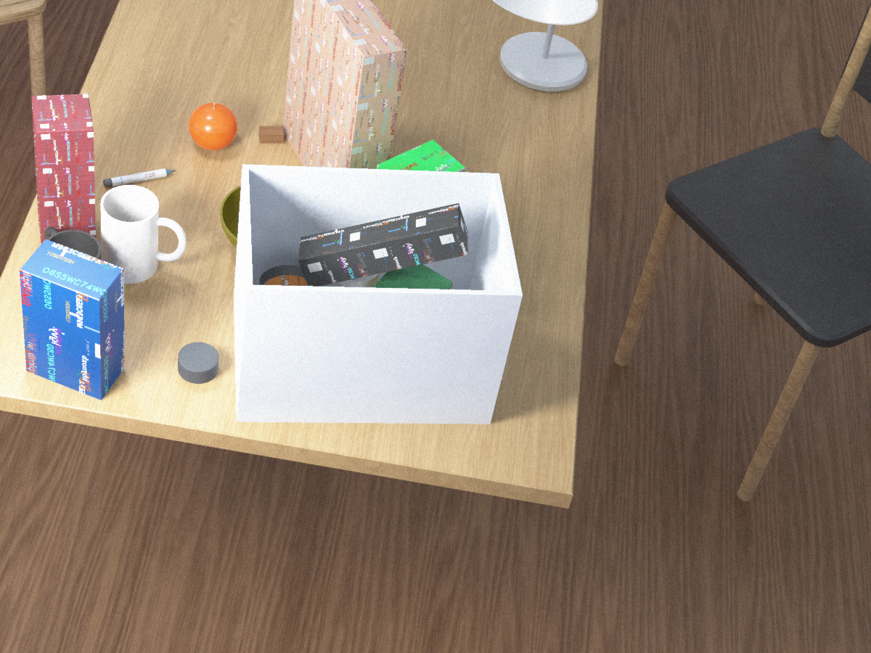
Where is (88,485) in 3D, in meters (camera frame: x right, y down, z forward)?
(-0.610, 0.280, 2.834)

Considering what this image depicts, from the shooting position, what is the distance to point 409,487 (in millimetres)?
2929

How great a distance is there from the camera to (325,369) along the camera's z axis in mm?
1817

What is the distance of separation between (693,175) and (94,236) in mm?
1289

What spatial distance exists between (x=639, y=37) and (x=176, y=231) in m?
2.27

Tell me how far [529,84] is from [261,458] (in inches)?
36.86

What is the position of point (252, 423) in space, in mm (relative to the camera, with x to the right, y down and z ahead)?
(-212, 112, 1870)

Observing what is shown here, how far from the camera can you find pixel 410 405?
187.8 centimetres

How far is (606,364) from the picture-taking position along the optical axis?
10.528ft

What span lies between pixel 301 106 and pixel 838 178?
124.6 cm

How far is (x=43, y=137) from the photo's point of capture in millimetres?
1878

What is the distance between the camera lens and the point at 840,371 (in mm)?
3287

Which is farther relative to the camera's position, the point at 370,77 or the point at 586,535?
the point at 586,535

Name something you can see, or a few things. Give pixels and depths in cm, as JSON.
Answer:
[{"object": "box", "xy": [342, 84], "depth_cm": 199.0}]

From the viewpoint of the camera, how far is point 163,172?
6.983 ft

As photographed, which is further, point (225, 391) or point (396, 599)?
point (396, 599)

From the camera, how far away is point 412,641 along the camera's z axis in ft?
8.88

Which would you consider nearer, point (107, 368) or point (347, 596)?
point (107, 368)
